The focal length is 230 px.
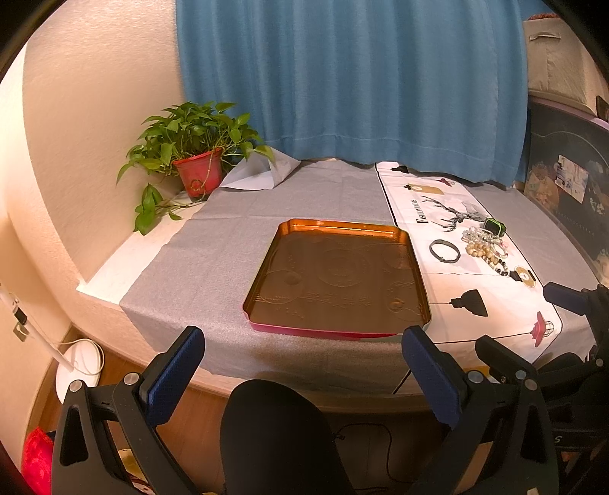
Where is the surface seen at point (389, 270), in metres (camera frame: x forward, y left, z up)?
(0.367, -0.143, -0.020)

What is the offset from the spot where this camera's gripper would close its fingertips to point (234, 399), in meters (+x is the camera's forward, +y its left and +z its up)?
(0.107, 0.083, -0.135)

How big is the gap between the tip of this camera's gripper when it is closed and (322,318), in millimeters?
182

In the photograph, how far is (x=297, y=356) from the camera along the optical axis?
11.47 inches

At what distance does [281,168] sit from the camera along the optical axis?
68.1 cm

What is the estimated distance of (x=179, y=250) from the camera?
17.81 inches

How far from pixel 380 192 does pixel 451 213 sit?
20.8 centimetres

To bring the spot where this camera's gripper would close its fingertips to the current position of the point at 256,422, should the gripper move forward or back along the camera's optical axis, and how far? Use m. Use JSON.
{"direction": "forward", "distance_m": 0.072}

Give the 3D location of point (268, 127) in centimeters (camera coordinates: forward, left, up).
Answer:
(68.9, 11.5, 43.7)

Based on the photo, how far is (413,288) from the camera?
33.0 centimetres

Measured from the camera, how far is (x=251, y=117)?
68.5 centimetres

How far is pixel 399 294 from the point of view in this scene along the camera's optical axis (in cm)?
32.4

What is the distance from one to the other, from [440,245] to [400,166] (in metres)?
0.505

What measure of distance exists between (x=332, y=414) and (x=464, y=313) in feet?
1.804

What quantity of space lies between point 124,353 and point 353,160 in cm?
111.8

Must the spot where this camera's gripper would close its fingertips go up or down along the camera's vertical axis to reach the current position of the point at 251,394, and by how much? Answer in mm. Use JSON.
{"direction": "down", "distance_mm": 126}

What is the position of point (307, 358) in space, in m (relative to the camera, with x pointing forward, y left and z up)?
(0.290, -0.006, -0.131)

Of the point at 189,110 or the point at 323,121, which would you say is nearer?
the point at 189,110

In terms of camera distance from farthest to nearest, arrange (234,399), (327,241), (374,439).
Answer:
1. (374,439)
2. (327,241)
3. (234,399)

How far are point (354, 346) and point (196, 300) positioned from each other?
9.74 inches

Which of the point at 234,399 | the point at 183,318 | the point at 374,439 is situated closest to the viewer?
the point at 234,399

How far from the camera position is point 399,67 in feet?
1.739

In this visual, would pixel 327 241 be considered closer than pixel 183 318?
No

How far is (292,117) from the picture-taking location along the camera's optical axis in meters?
0.680

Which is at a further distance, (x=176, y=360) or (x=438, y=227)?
(x=438, y=227)

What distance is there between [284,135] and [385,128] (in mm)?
351

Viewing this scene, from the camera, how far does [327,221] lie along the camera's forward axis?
0.466m
